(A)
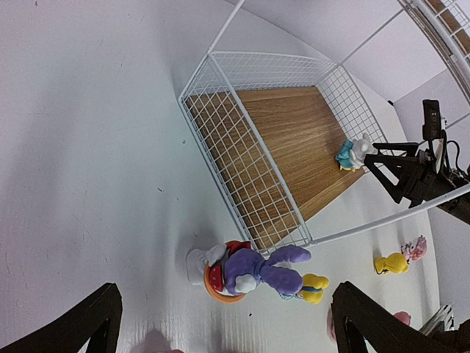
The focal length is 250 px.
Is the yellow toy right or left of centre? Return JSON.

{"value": "right"}

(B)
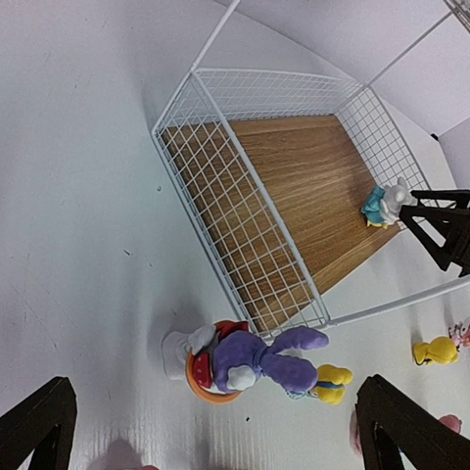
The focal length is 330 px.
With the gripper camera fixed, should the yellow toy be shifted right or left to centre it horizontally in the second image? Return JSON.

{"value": "left"}

